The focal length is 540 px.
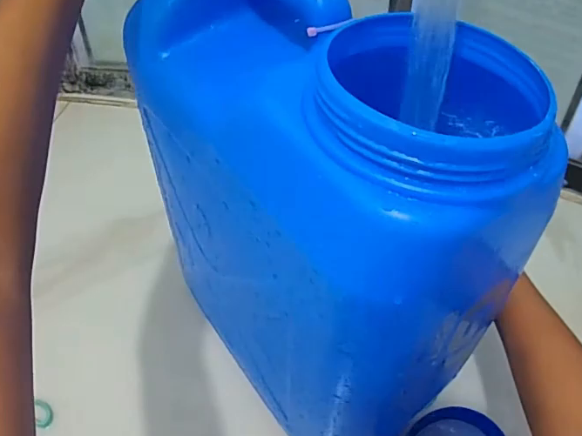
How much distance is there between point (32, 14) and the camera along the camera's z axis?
243mm

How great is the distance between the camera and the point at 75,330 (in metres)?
0.606

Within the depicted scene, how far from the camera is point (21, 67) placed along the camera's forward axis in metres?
0.238

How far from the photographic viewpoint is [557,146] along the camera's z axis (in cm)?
24.3

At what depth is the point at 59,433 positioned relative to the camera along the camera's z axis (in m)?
0.524

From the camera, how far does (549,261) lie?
0.680 m

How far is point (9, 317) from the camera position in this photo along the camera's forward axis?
0.211m
